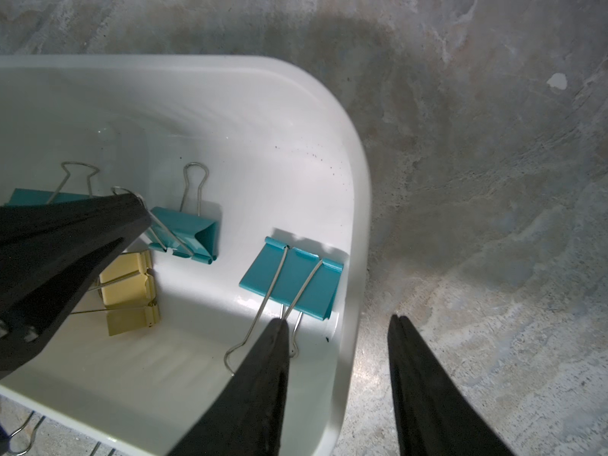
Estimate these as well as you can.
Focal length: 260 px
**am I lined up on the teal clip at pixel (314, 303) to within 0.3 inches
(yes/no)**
no

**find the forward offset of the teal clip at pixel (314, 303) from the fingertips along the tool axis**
roughly 5.4 centimeters

